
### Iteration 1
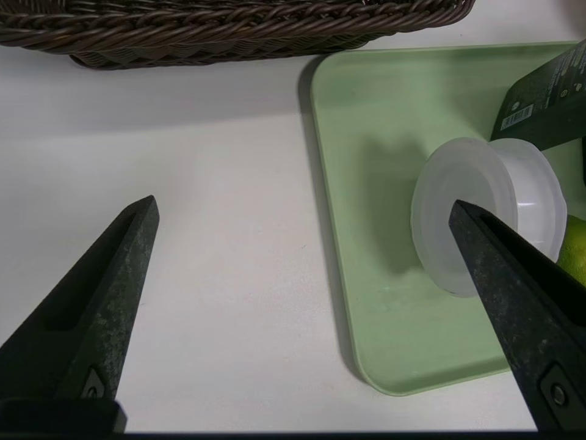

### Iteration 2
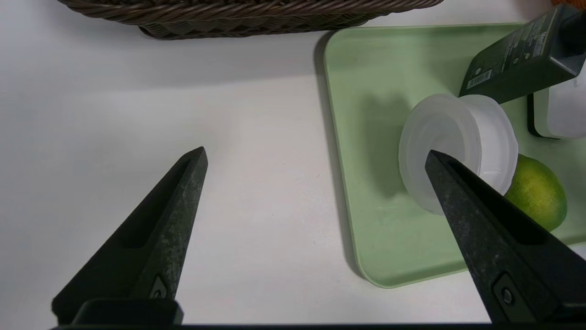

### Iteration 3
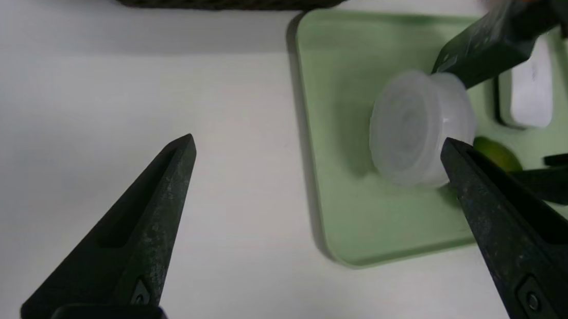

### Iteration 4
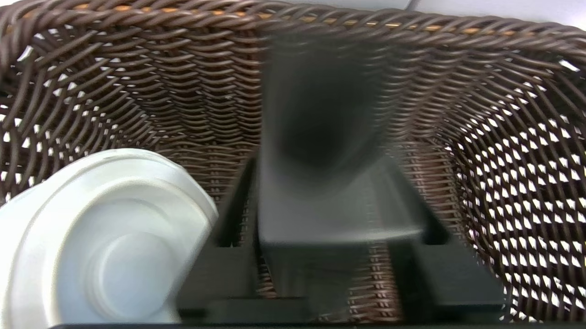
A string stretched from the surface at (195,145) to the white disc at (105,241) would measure 4 in.
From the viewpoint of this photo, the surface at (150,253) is 5 in away.
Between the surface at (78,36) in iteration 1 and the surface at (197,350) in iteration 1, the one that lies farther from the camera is the surface at (197,350) in iteration 1.
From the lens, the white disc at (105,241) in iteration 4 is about 5 in away.
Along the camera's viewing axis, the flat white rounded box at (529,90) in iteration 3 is 15 in out.
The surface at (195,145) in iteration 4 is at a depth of 8 in.
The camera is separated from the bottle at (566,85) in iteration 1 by 11 in.
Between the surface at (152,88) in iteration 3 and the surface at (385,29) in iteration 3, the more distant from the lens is the surface at (385,29) in iteration 3.
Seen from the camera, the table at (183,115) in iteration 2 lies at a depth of 11 in.
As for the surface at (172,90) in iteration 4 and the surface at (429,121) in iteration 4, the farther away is the surface at (429,121) in iteration 4.
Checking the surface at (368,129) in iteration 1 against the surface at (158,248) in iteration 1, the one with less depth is the surface at (158,248) in iteration 1.
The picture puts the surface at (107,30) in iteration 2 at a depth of 11 in.
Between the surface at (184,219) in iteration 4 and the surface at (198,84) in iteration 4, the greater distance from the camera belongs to the surface at (198,84) in iteration 4.
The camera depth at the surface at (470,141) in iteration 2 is 9 in.
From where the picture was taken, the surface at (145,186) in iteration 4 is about 5 in away.
